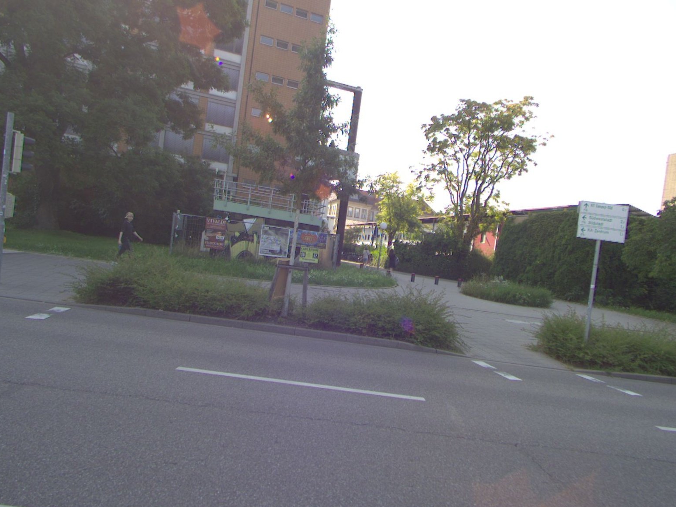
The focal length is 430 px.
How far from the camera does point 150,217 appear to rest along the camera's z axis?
24.5 metres

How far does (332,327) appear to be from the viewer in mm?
8997

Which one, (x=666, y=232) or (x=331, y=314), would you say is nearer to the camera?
(x=331, y=314)

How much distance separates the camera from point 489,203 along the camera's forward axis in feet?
141

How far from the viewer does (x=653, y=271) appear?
21737 mm

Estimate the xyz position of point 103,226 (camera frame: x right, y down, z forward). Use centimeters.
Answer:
(-1624, -177, 3027)

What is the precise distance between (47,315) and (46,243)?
490 inches

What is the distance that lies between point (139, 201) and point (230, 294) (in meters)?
19.1

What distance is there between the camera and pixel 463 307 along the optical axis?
52.3 ft

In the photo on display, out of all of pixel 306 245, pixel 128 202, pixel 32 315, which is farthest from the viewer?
pixel 128 202

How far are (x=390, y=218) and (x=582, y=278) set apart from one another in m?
24.8

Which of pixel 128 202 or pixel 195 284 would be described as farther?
pixel 128 202

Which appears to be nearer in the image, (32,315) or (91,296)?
(32,315)

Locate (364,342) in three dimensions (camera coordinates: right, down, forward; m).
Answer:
(0.51, 1.65, 8.21)

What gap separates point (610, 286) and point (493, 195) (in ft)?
54.2

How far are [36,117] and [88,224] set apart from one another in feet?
43.9

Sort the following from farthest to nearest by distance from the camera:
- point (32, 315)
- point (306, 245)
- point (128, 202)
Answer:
point (128, 202) > point (306, 245) > point (32, 315)

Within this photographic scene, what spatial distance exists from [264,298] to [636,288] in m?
26.6

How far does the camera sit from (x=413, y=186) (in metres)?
49.2

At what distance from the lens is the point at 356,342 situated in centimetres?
818

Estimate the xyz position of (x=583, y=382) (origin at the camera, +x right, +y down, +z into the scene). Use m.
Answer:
(4.33, 2.19, 7.45)

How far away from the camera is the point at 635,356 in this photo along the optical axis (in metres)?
9.10

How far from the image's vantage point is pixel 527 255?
31336 millimetres
